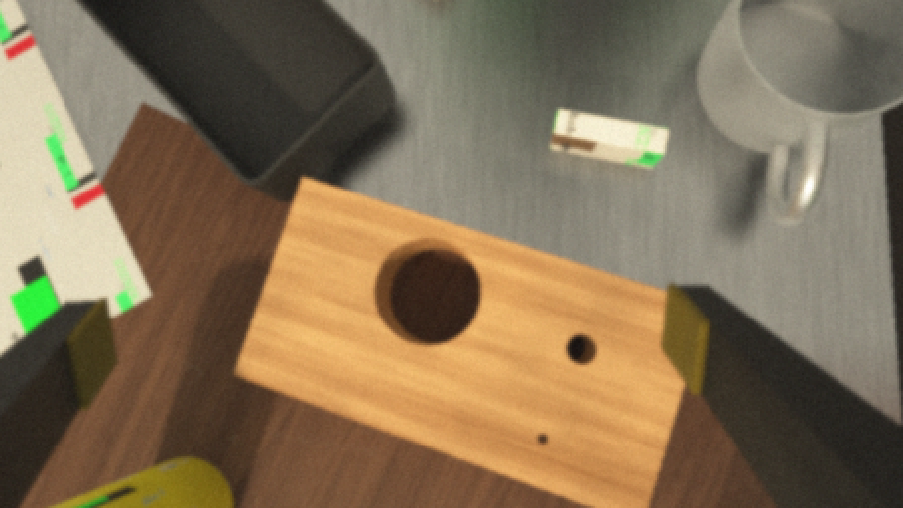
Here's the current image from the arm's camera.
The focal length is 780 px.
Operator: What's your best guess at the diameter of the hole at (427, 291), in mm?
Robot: about 51mm
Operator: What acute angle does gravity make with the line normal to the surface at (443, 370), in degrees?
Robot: about 0°
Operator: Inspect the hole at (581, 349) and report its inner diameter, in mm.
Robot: about 14mm
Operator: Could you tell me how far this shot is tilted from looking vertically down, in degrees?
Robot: about 7°
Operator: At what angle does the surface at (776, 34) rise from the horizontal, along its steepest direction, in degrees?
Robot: about 0°
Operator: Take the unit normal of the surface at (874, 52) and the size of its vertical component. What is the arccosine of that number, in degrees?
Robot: about 88°
